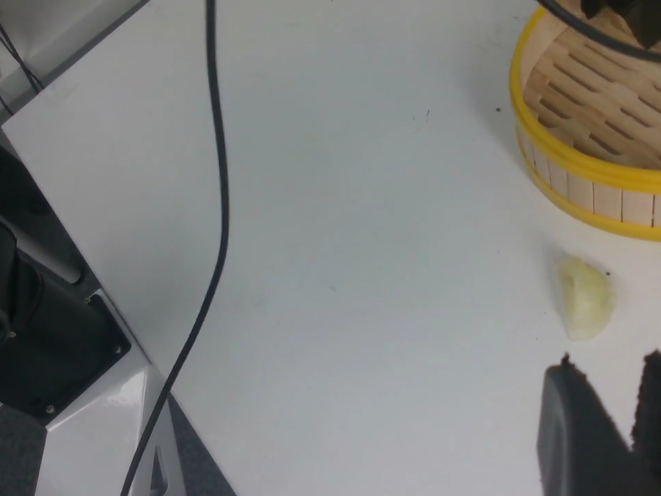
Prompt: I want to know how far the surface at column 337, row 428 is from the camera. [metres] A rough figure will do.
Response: 0.43 metres

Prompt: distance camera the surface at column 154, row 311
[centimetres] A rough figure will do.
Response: 56 centimetres

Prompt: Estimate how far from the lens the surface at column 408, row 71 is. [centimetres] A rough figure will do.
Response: 60 centimetres

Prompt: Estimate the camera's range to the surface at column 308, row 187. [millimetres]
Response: 567 millimetres

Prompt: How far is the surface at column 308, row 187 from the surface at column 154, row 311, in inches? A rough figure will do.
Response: 7 inches

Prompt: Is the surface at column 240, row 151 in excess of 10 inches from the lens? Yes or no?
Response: yes

